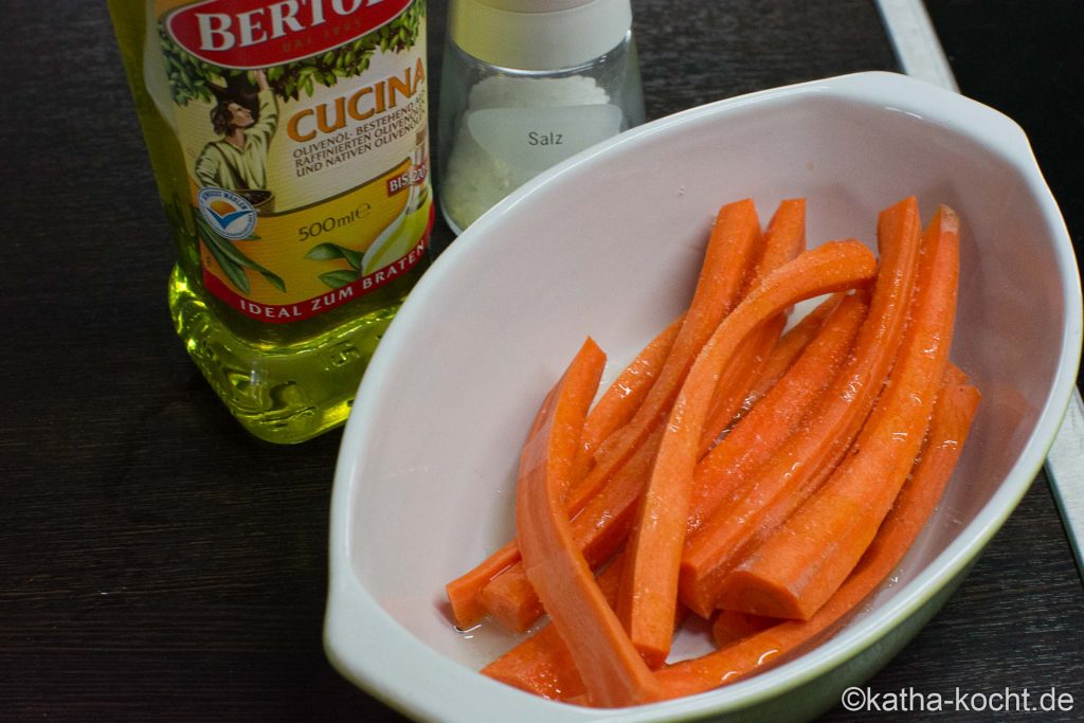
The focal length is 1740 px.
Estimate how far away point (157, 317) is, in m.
0.515
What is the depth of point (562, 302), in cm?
47.9
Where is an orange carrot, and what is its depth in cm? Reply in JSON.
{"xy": [688, 430], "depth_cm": 43.2}
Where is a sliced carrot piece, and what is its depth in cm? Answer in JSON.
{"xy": [660, 397], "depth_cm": 45.4}
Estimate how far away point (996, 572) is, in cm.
45.4
